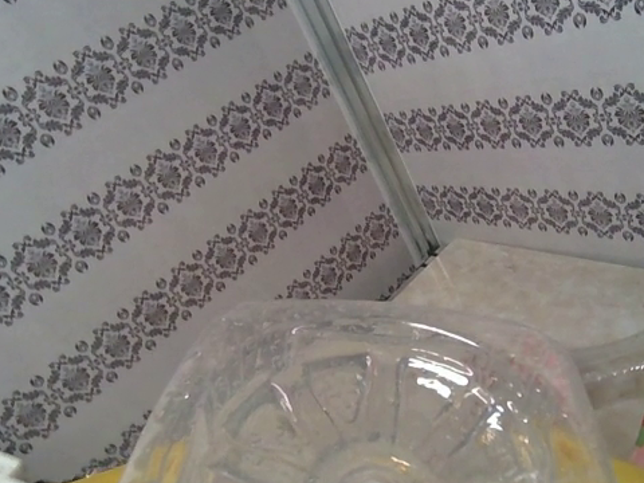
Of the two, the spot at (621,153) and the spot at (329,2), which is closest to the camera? the spot at (621,153)
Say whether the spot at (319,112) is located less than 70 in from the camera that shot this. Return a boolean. true
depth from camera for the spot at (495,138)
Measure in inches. 27.0 in
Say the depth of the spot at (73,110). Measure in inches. 24.3 in
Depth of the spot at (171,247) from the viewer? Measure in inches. 27.4 in
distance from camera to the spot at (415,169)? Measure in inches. 33.4 in
